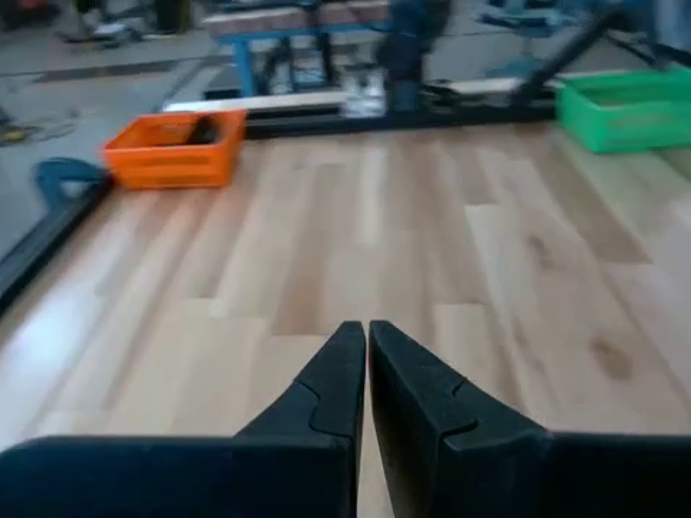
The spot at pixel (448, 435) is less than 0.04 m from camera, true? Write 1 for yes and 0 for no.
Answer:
0
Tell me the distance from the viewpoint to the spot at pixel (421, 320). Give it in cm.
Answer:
Around 35.0 cm.
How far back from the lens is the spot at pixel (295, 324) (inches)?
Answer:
Around 14.0 in.
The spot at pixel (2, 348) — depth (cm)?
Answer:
Around 35.5 cm.
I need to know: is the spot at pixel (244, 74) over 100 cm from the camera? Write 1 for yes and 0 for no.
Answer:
1
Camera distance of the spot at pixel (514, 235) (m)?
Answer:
Around 0.426 m.
